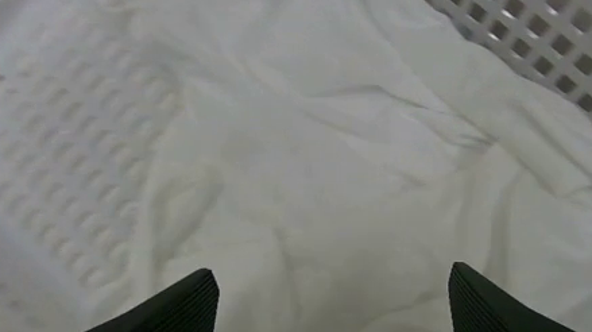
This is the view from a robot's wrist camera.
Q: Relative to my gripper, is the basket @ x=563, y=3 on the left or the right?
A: right
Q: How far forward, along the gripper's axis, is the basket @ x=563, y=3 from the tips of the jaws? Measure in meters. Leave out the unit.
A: 0.082
